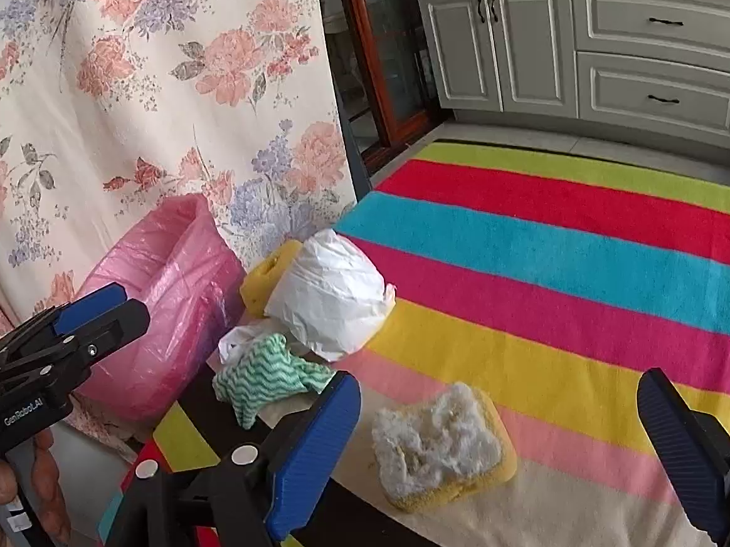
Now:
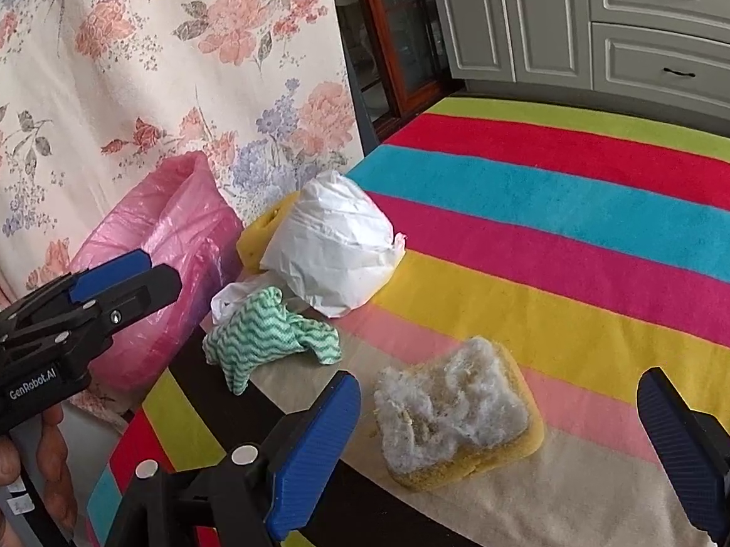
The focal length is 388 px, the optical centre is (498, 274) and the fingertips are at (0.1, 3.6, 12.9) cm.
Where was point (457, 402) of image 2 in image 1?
[442, 439]
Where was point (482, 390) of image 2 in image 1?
[463, 429]
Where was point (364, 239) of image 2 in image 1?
[359, 293]
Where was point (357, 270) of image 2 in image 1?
[353, 321]
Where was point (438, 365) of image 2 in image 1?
[425, 407]
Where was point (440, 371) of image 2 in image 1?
[427, 412]
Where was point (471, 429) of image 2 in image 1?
[454, 461]
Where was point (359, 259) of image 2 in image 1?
[355, 311]
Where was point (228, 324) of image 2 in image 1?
[237, 366]
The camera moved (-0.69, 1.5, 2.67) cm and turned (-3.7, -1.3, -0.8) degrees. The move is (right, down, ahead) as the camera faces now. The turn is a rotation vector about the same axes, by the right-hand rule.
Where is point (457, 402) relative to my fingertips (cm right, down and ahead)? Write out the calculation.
Same point in image 1: (442, 439)
Lens distortion: small
Corrected for the turn = (442, 439) rotated by (3.7, 1.3, 0.8) degrees = (450, 409)
Shift in x = 450 − 457 = -7 px, too small to triangulate
Depth by eye ≈ 14.2 cm
Right of the camera ≈ -1.6 cm
Down from the camera ≈ 4.9 cm
From the fingertips = (right, down, depth) − fingertips = (-1.6, 4.9, 14.2) − (0.1, 3.6, 12.9) = (-1.7, 1.3, 1.3) cm
Between the fingers? maybe
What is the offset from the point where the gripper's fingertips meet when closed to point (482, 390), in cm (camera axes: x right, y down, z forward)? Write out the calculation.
Same point in image 1: (463, 429)
Lens distortion: too large to triangulate
Depth by eye ≈ 14.4 cm
Right of the camera ≈ -0.6 cm
Down from the camera ≈ 4.5 cm
From the fingertips = (right, down, depth) − fingertips = (-0.6, 4.5, 14.4) − (0.1, 3.6, 12.9) = (-0.7, 0.9, 1.5) cm
Between the fingers? maybe
